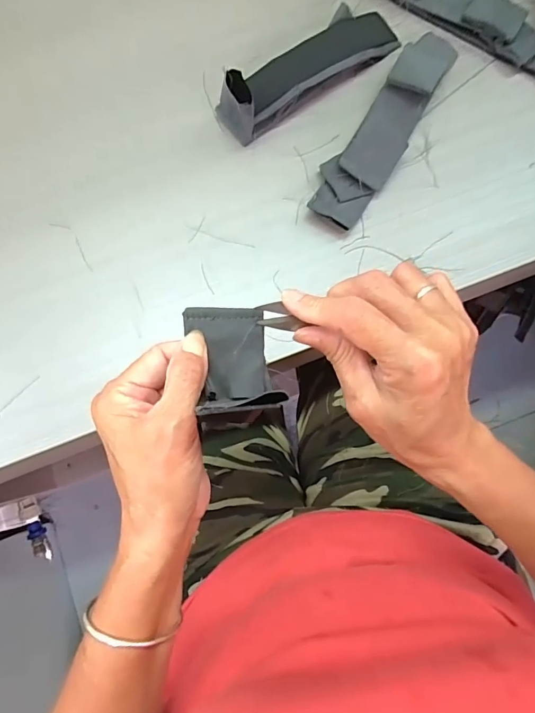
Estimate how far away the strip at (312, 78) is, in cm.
38.9
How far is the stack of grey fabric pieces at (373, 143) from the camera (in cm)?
39.4
